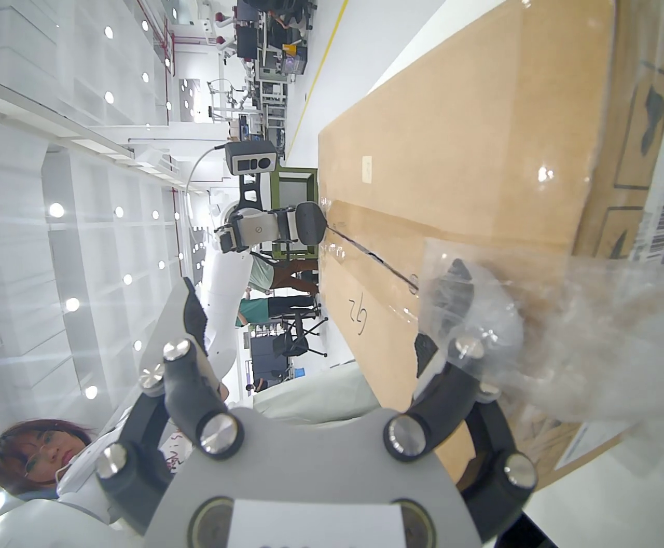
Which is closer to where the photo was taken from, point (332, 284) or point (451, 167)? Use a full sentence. Of point (451, 167) and point (332, 284), the one nearer the lens is point (451, 167).
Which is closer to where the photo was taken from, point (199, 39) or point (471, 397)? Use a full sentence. Of point (471, 397) and point (199, 39), the one nearer the lens is point (471, 397).
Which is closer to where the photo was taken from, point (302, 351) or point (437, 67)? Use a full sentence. Of point (437, 67) and point (302, 351), the one nearer the lens is point (437, 67).
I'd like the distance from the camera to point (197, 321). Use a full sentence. Point (197, 321) lies at roughly 9.9 cm from the camera.
